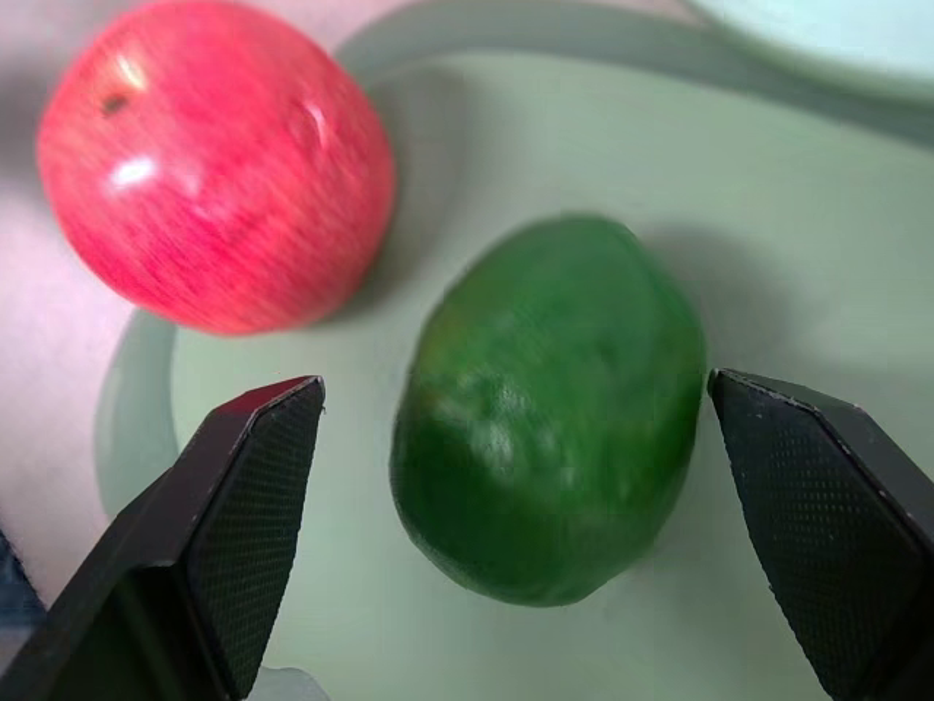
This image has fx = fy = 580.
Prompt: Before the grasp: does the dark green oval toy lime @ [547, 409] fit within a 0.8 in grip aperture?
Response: No

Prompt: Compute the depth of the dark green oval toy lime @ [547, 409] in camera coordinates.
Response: 87 mm

